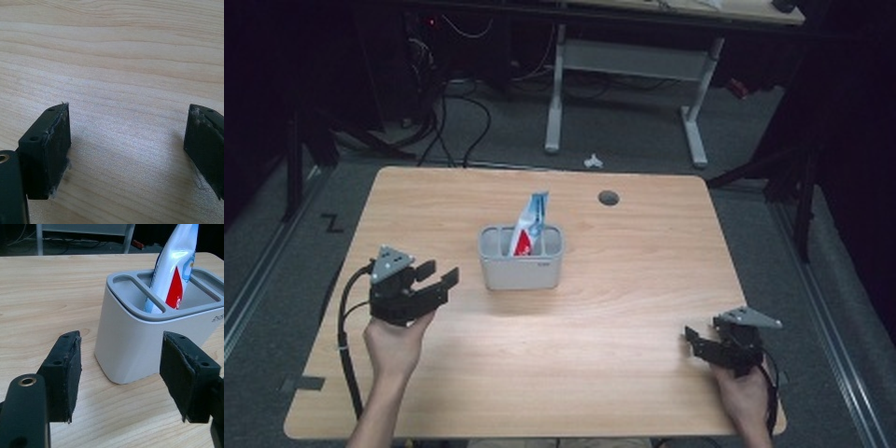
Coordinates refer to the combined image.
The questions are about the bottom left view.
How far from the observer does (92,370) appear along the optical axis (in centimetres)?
25.9

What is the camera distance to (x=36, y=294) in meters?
0.338

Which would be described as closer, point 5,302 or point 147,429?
point 147,429

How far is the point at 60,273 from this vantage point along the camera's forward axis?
39.6 centimetres

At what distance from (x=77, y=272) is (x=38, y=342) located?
200 mm

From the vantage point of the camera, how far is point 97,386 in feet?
0.798

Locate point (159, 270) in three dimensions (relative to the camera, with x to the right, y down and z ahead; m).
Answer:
(0.050, -0.071, 0.220)

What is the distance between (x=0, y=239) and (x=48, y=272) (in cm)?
124.9

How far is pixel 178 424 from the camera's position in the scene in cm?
23.3

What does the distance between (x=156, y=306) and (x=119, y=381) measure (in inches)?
3.89

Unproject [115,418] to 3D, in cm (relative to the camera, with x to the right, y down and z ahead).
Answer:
(0.3, 9.0, 22.2)

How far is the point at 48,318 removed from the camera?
30.4 cm

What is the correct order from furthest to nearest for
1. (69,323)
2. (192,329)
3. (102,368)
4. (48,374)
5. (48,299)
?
(48,299) → (69,323) → (102,368) → (192,329) → (48,374)

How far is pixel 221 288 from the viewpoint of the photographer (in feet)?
0.820

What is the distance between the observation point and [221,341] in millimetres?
355

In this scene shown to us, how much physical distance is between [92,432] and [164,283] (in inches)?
6.85

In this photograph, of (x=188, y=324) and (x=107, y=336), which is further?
(x=107, y=336)
